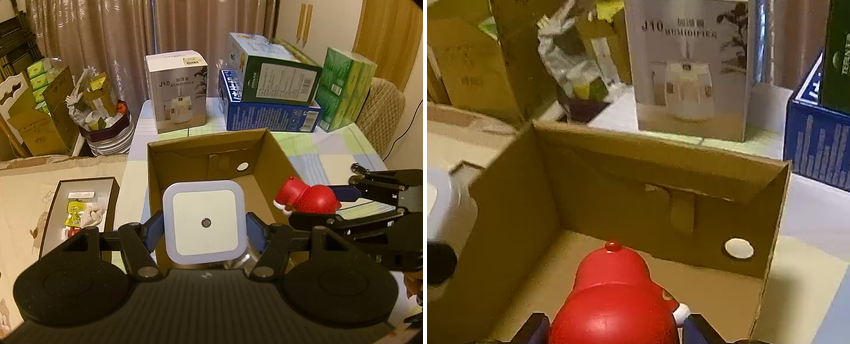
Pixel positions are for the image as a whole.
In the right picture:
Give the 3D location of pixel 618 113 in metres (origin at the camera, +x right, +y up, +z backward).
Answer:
(-0.026, 0.080, -0.592)

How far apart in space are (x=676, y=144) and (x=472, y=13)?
1.19 meters

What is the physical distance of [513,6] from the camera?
1057 mm

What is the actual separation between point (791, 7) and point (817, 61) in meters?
1.00

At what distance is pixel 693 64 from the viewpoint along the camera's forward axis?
47.5cm

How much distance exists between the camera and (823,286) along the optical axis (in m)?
0.35

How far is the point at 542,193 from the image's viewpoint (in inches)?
15.49

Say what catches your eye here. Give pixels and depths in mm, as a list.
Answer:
- red figurine (611, 341): 113 mm

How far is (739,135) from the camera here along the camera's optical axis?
520 millimetres

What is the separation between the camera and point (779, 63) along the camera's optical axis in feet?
4.86

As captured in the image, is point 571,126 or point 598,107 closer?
point 571,126

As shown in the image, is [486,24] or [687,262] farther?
[486,24]

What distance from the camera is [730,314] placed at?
343 mm

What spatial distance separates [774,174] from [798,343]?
0.462ft

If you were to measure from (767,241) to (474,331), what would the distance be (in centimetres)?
24.8

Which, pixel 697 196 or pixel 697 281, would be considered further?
pixel 697 281

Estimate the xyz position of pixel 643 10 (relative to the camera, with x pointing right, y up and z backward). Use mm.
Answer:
(7, 174, -451)

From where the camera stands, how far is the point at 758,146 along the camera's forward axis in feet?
1.69
